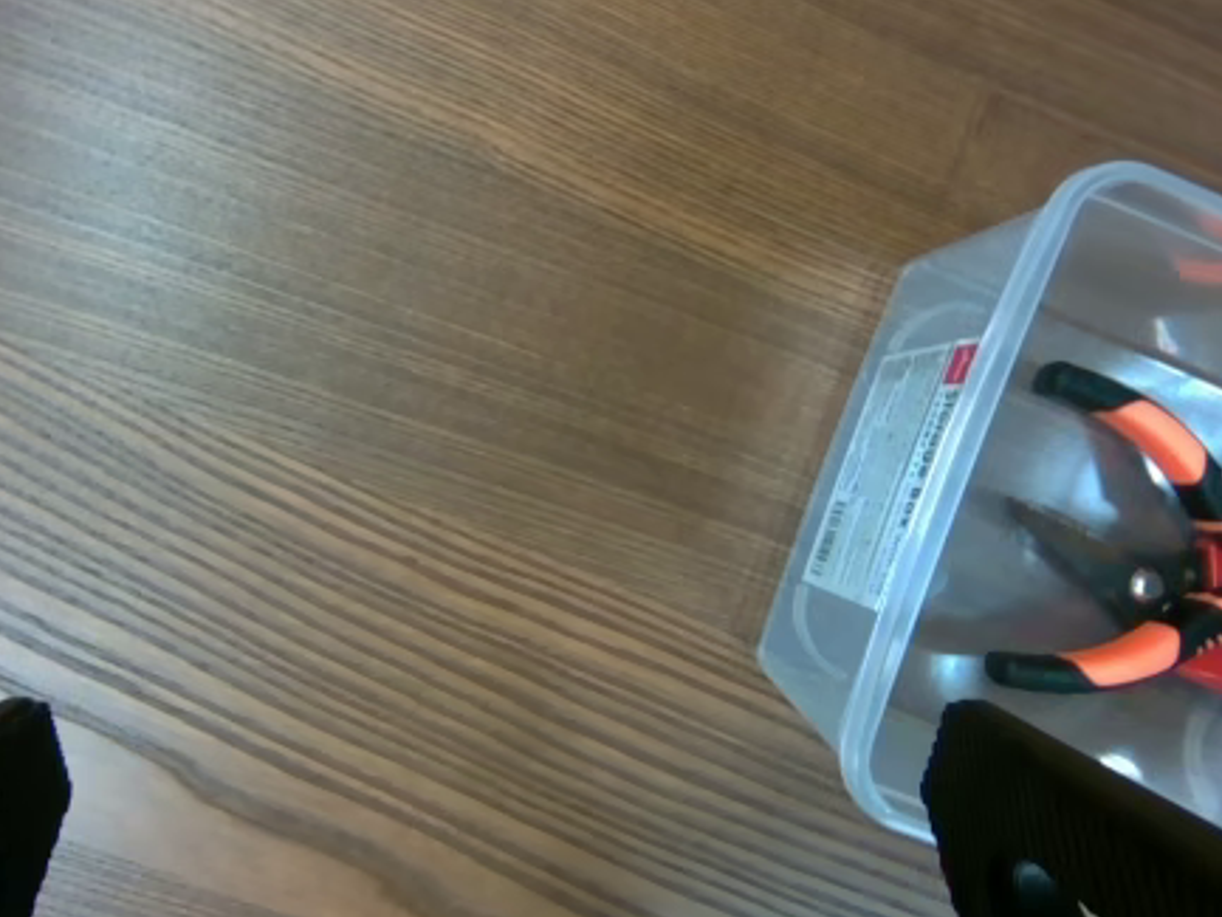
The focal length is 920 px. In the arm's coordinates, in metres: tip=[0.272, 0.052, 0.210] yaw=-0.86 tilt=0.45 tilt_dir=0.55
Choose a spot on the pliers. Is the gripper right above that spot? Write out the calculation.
Pliers: at (1189, 596)
Spot straight below the gripper: (450, 510)
Gap right in the image ≈ 0.261 m
Gap up in the image ≈ -0.029 m
Image right, in the arm's axes = (cos(yaw), sin(yaw)) = (cos(-0.86), sin(-0.86)) = (0.652, -0.758)
Image up, in the arm's axes = (-sin(yaw), cos(yaw)) = (0.758, 0.652)
Move = gap right × image right + gap up × image up = 0.261 × (0.652, -0.758) + (-0.029) × (0.758, 0.652) = (0.148, -0.217) m
Target = tip + move = (0.272, 0.052) + (0.148, -0.217) = (0.420, -0.165) m
Distance to move = √(0.148² + (-0.217)²) = 0.263 m
Lined up (within 0.02 m)? 0.263 ≥ 0.02, so no
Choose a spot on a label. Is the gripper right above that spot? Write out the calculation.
Label: at (918, 385)
Spot straight below the gripper: (450, 510)
Gap right in the image ≈ 0.134 m
Gap up in the image ≈ 0.043 m
Image right, in the arm's axes = (cos(yaw), sin(yaw)) = (cos(-0.86), sin(-0.86)) = (0.652, -0.758)
Image up, in the arm's axes = (-sin(yaw), cos(yaw)) = (0.758, 0.652)
Move = gap right × image right + gap up × image up = 0.134 × (0.652, -0.758) + 0.043 × (0.758, 0.652) = (0.120, -0.074) m
Target = tip + move = (0.272, 0.052) + (0.120, -0.074) = (0.392, -0.022) m
Distance to move = √(0.120² + (-0.074)²) = 0.141 m
Lined up (within 0.02 m)? 0.141 ≥ 0.02, so no
